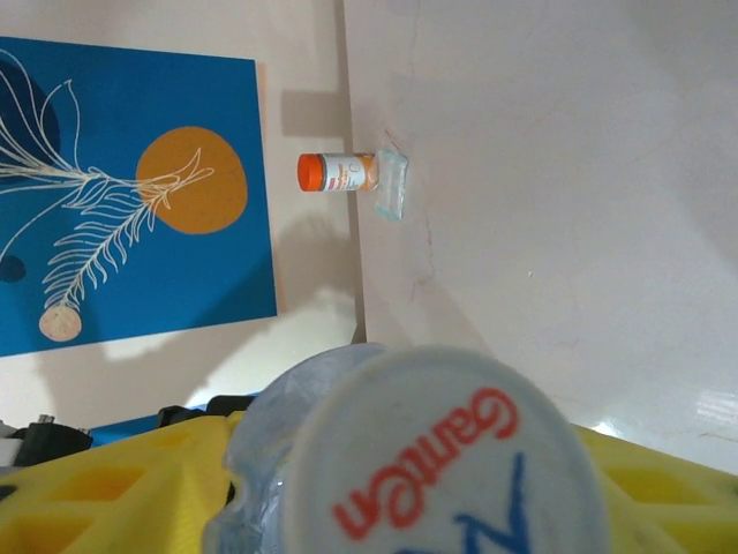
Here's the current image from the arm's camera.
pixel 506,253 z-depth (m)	0.443
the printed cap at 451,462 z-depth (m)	0.055
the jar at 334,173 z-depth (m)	0.617
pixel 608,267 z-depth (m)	0.346
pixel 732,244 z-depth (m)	0.271
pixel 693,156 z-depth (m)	0.285
